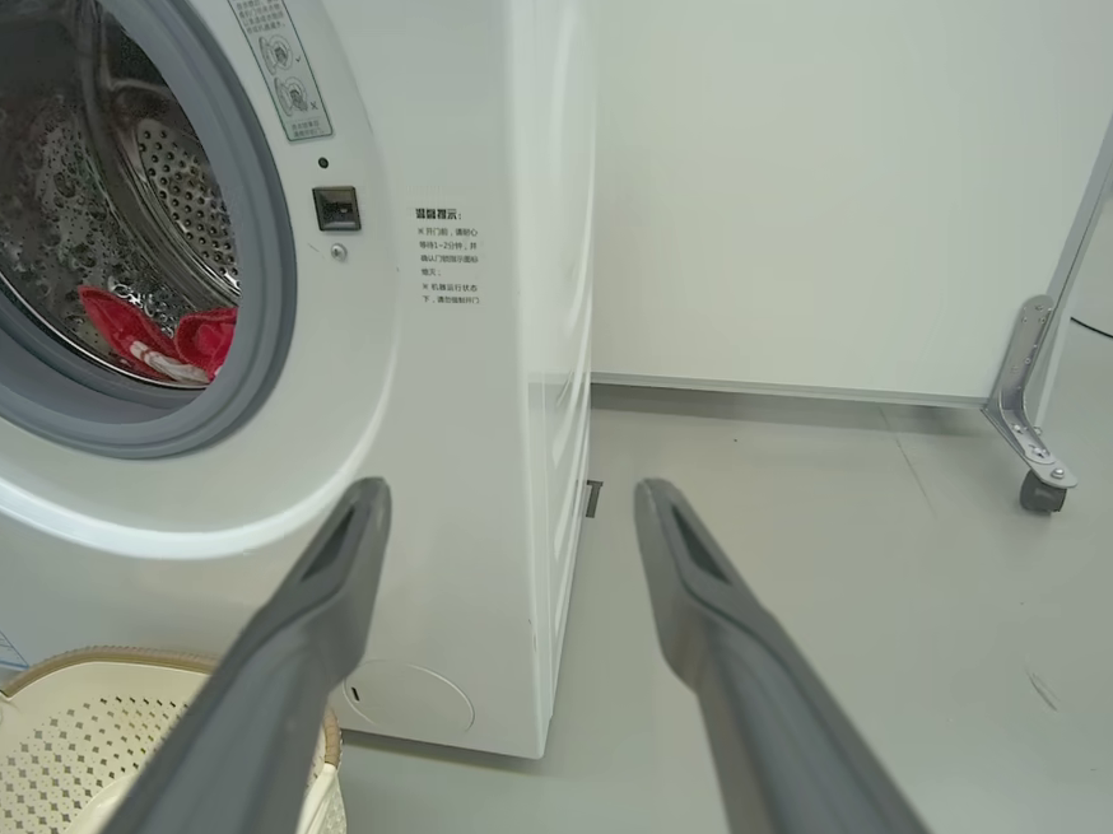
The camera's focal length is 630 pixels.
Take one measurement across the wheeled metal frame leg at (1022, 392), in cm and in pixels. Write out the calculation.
True size ≈ 22.5 cm
Edge pixels: (1014, 326), (1037, 510)
Apparent size = √((1037 − 1014)² + (510 − 326)²) = 185 px
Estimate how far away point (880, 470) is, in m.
0.82
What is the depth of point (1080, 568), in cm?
64.7
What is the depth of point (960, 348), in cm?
78.1
